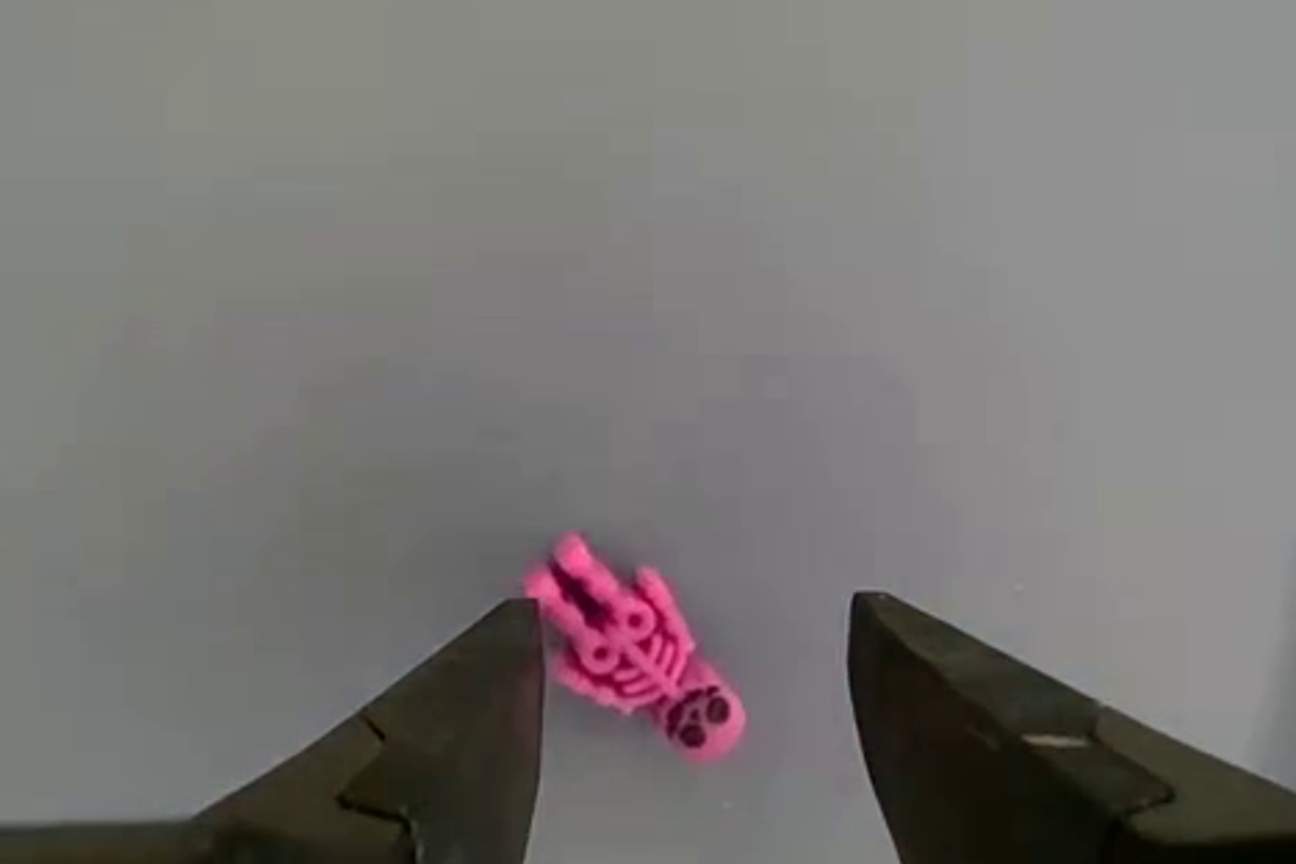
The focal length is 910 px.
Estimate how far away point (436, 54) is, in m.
0.112
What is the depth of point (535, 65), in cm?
11.5
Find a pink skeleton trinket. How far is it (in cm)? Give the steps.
Location: (638, 652)
Edges: (525, 585), (741, 698)
Size in the image = sqrt((741 - 525)**2 + (698 - 585)**2) = 244 px
Real size ~ 3.4 cm
Distance = focal length * real size / size in the image = 910 * 3.4 / 244 = 12.7 cm
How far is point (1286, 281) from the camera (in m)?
0.143
